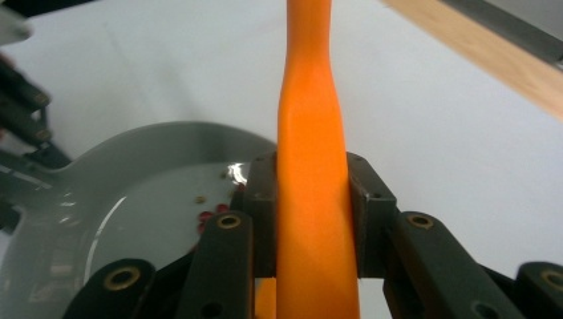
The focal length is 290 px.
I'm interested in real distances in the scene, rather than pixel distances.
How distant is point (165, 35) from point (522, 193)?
36.2 cm

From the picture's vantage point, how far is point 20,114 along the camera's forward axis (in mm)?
173

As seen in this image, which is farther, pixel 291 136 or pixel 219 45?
pixel 219 45

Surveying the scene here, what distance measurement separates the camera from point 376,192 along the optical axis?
7.7cm

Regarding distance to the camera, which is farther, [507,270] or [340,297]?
[507,270]

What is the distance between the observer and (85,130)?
0.247 metres

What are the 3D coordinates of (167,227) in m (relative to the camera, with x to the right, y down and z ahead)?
(-0.080, 0.048, 0.203)

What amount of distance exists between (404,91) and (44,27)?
1.279 ft

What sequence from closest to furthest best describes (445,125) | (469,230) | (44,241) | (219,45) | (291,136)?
(291,136), (44,241), (469,230), (445,125), (219,45)

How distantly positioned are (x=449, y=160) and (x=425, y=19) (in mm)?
231

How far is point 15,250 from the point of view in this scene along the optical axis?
0.165 meters

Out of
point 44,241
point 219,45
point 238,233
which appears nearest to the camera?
point 238,233

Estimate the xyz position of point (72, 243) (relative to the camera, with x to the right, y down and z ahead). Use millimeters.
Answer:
(-137, 56, 188)

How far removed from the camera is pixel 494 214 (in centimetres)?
20.9

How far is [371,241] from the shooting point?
0.076m

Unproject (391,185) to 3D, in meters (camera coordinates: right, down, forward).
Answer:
(0.084, 0.020, 0.220)

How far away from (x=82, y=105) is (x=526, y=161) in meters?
0.385

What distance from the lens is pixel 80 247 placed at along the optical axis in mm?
191

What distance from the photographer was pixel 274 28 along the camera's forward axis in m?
0.321

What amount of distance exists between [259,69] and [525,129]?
24.6 cm

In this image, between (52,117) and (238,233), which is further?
(52,117)

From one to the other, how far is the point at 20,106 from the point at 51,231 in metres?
0.080

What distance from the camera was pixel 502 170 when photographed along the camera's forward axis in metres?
0.228
